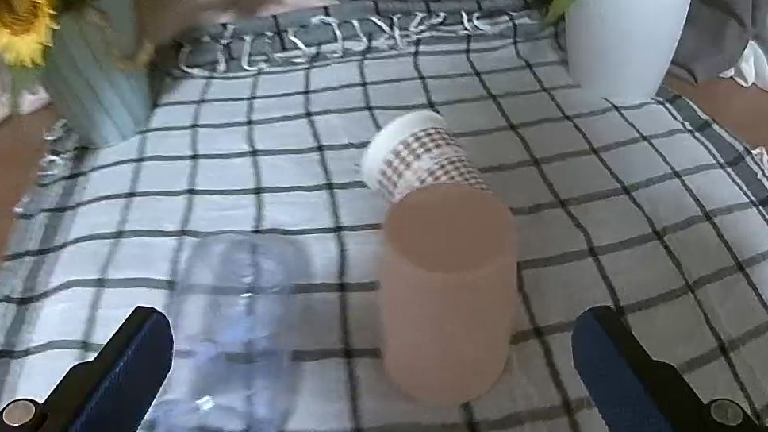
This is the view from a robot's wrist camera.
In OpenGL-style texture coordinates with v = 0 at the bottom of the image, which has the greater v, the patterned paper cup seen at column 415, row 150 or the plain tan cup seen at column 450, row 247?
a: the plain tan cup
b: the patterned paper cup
b
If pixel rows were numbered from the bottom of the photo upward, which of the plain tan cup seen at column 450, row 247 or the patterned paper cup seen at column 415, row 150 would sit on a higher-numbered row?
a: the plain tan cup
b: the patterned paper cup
b
